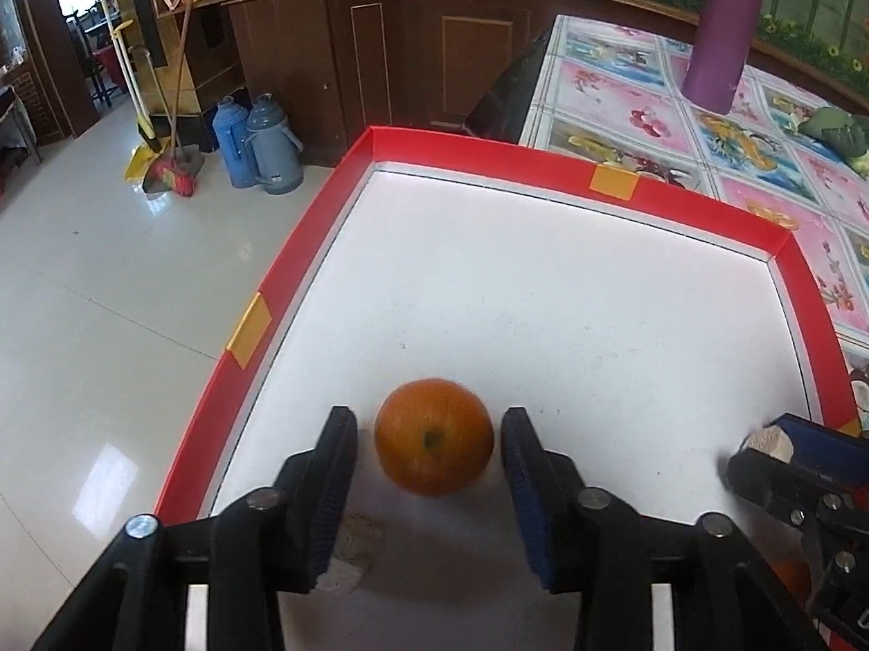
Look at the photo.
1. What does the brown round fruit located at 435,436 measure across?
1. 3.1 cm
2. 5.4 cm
1
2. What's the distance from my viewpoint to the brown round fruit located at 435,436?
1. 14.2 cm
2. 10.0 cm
2
